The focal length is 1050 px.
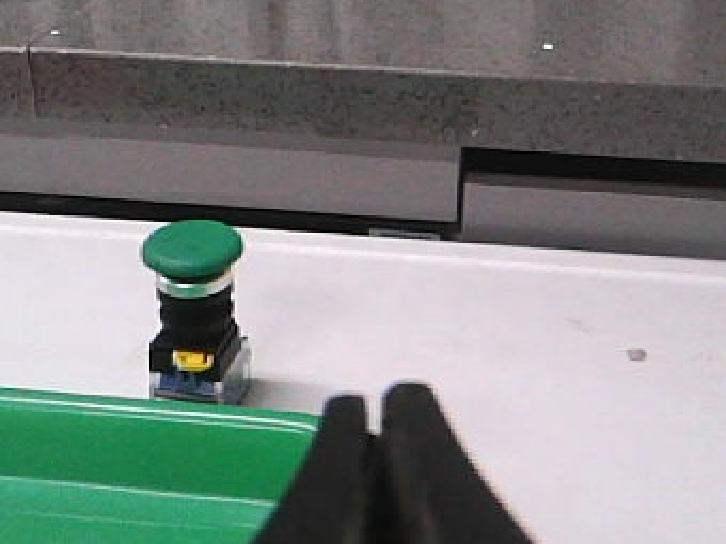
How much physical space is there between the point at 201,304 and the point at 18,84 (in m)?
0.215

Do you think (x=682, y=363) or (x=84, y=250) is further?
(x=84, y=250)

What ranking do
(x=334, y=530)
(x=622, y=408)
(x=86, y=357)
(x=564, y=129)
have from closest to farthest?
(x=334, y=530), (x=622, y=408), (x=86, y=357), (x=564, y=129)

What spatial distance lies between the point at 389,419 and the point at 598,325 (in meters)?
0.400

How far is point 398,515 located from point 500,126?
1.448 feet

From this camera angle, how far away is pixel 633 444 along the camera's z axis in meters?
0.418

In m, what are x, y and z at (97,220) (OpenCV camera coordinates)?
(-0.146, -0.028, 0.580)

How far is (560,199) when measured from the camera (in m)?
0.547

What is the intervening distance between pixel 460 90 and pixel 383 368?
0.144 m

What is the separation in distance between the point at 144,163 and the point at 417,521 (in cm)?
50.6

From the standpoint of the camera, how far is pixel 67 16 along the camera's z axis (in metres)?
0.581

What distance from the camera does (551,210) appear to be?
551 mm

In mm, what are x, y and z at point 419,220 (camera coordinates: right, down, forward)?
(31, -28, 569)

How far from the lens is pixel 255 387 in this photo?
44.8 centimetres

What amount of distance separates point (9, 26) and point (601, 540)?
403mm

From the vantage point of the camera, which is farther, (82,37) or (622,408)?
(82,37)

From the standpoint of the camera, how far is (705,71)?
0.511 metres

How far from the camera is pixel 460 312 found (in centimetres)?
50.0

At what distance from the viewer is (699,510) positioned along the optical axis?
38.7 centimetres

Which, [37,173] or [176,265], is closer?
[176,265]

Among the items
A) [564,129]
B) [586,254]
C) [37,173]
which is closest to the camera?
[564,129]

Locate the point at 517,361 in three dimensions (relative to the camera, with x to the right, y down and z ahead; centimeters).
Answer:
(6.8, 3.9, 46.6)

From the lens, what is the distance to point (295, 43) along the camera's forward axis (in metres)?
0.544
